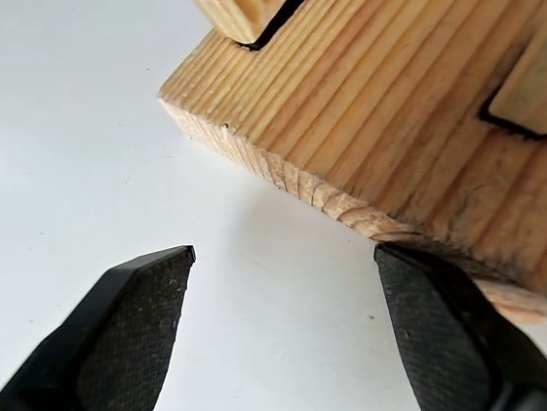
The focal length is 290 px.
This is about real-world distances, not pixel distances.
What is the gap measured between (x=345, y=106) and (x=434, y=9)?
0.042 meters

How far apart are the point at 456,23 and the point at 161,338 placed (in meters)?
0.123

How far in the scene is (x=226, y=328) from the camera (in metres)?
0.097

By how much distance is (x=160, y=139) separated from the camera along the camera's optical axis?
0.151 metres

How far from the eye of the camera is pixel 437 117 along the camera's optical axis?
0.274 feet

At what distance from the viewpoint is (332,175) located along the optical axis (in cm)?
8.7

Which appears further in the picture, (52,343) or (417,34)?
(417,34)

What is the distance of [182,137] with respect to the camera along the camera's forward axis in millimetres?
147

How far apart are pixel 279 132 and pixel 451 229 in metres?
0.058

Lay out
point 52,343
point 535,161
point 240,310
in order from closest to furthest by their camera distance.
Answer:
1. point 52,343
2. point 535,161
3. point 240,310

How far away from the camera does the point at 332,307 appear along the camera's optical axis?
0.092m

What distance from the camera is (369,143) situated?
8.7cm

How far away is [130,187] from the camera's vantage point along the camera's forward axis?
14.0 cm

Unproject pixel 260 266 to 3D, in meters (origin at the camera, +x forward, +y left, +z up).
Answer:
(0.104, 0.005, -0.022)

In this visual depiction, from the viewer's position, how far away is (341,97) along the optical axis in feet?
0.318

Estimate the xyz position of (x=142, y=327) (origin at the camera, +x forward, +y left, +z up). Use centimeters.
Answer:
(6.5, 3.0, -2.8)

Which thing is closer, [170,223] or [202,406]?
[202,406]

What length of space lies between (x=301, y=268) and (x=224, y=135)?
5.6 cm

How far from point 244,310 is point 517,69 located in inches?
4.14

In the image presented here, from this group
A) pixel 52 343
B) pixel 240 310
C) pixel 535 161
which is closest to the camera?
pixel 52 343

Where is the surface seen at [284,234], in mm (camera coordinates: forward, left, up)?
(108, -4, -11)

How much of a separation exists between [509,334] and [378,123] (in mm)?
61

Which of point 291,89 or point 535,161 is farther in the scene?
point 291,89
